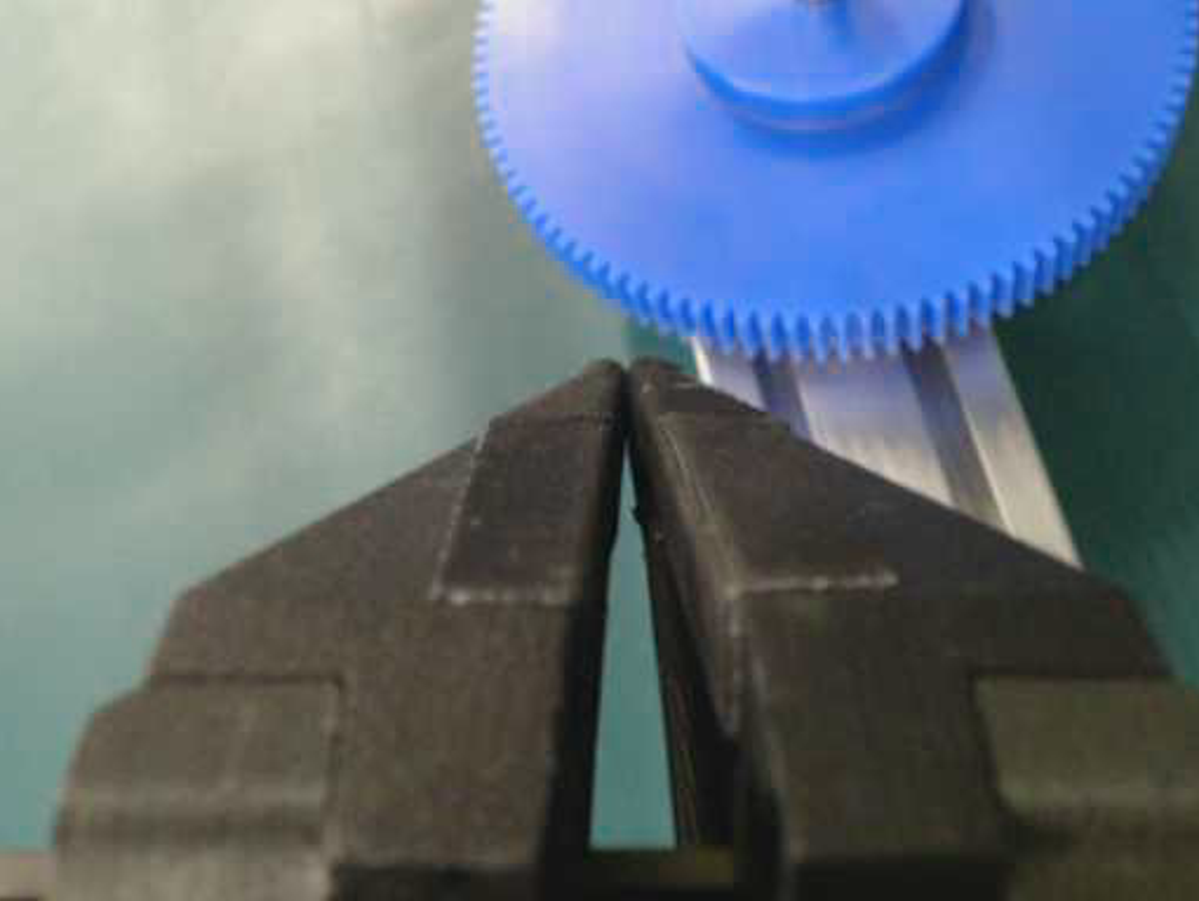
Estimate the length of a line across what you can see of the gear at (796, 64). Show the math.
Physical size ≈ 13.7 cm
Edges: (476, 64), (1195, 64)
Size in pixels = 1195 - 476 = 719 px
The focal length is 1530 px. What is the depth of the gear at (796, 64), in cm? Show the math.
Distance from the camera = focal length * physical size / size in pixels = 1530 * 13.7 / 719 = 29.2 cm
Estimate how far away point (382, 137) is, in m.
0.388
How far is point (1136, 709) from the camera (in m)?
0.081
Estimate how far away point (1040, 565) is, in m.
0.101
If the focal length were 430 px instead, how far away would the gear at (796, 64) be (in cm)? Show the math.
Distance from the camera = focal length * physical size / size in pixels = 430 * 13.7 / 719 = 8.2 cm
